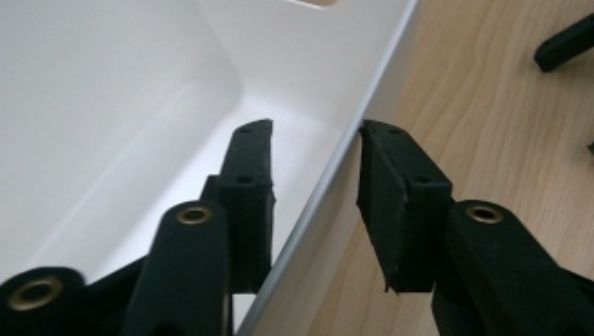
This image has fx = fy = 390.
I want to know how far the spot at pixel (493, 91) is from the camera. (Unit: m) Roughly is fine. Number only.
0.28

The spot at pixel (418, 177) and the spot at pixel (182, 131): how much farther off is the second one? (Unit: m) Roughly is fine. Number only.
0.18

Depth-wise, the spot at pixel (106, 255) or the spot at pixel (431, 66): which comes first?
spot at pixel (106, 255)

What's the range from the camera to the spot at pixel (527, 69)? (Unit: m) Roughly is fine. Number only.
0.29

From where this photo was taken, how far away is the spot at pixel (464, 35)? (Unit: m) Roughly is fine. Number only.
0.31

How distant is the spot at pixel (431, 66) from the spot at pixel (182, 131)? (Unit: m) Roughly is fine. Number only.
0.19

